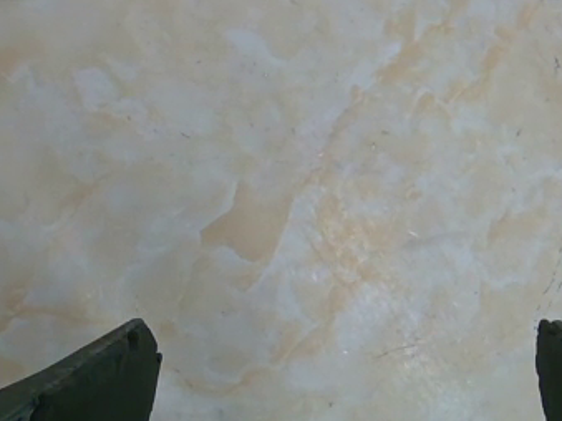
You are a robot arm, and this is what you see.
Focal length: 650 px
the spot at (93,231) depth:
25.1 centimetres
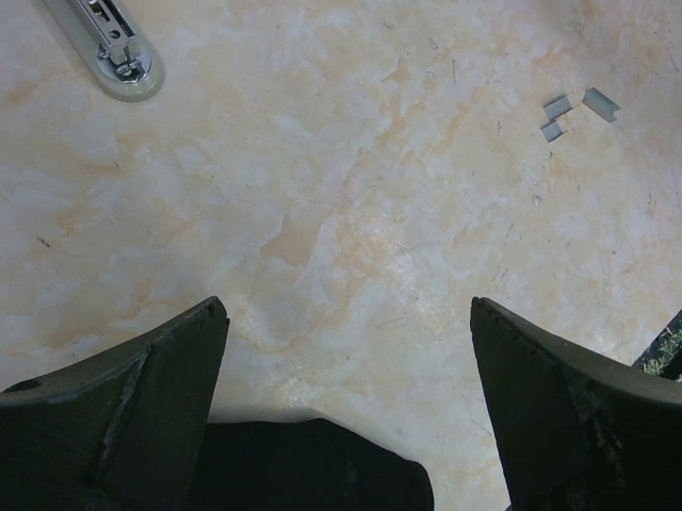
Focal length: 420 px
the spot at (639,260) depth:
36.2 centimetres
